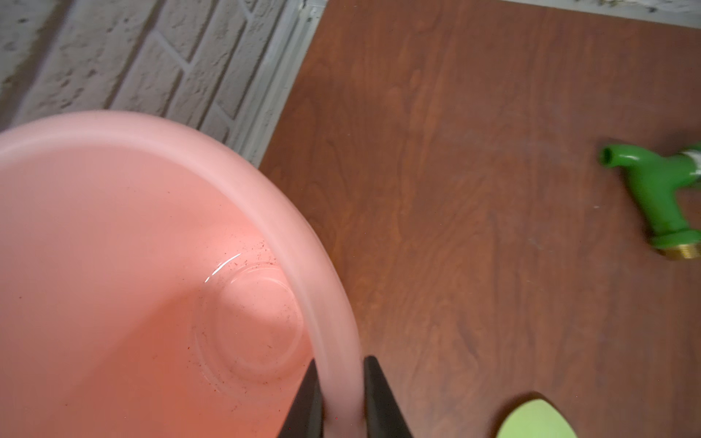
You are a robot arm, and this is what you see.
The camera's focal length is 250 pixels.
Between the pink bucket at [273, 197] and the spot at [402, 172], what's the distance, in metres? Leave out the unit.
0.224
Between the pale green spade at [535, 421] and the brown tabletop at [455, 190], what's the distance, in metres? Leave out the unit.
0.208
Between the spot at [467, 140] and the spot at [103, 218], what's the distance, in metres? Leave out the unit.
0.305
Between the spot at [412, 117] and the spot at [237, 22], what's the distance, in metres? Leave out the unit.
0.239
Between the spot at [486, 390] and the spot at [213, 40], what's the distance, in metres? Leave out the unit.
0.442
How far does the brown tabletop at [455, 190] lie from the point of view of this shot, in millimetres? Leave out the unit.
263
